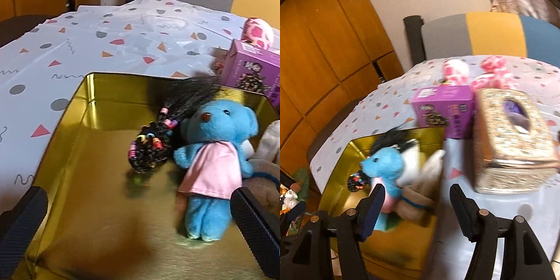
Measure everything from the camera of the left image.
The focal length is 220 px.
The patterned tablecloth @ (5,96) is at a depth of 0.321 metres.
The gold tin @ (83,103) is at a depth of 0.288 metres.
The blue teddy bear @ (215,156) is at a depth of 0.206 metres.
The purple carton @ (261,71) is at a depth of 0.281 metres.
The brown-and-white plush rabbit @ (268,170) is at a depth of 0.204 metres.
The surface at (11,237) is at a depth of 0.069 metres.
